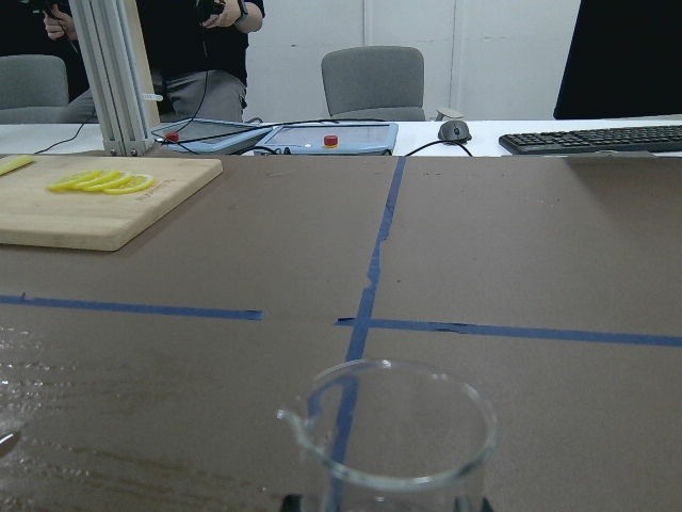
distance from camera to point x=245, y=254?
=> 17.1 inches
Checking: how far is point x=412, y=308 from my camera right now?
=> 13.7 inches
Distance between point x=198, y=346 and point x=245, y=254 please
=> 5.1 inches
